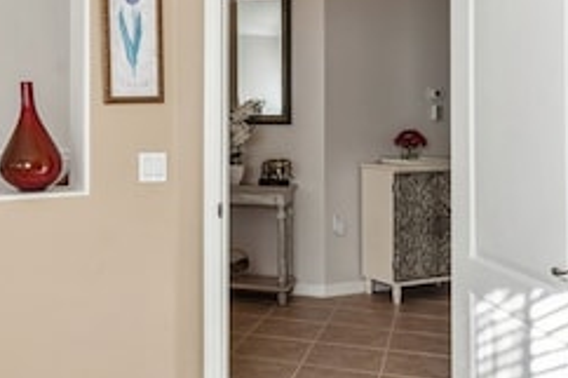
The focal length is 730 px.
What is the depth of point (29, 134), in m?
2.570
